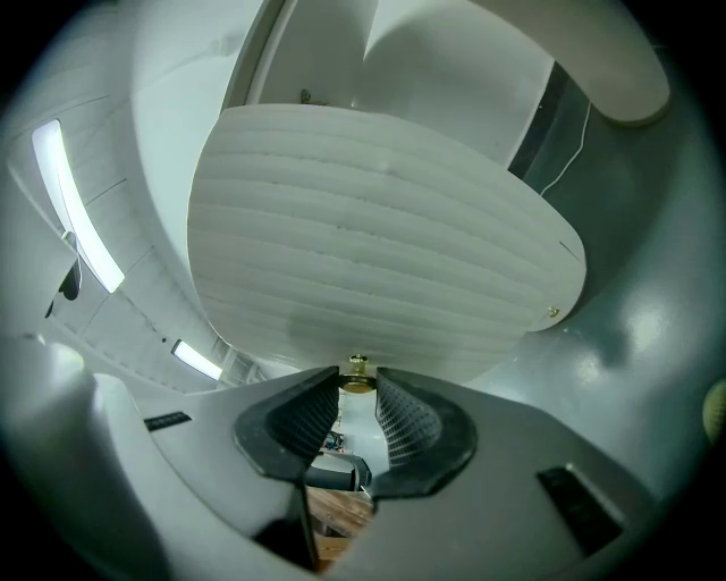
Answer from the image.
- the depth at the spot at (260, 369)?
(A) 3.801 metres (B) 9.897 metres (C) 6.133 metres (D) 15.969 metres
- (A)
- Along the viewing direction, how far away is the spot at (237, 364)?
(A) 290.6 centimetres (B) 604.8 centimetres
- (A)
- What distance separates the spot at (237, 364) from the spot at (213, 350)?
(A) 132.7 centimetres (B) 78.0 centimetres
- (B)
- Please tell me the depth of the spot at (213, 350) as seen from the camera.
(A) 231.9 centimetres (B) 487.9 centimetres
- (A)
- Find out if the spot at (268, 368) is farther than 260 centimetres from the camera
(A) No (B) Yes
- (B)
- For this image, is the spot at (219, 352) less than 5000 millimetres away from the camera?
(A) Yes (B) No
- (A)
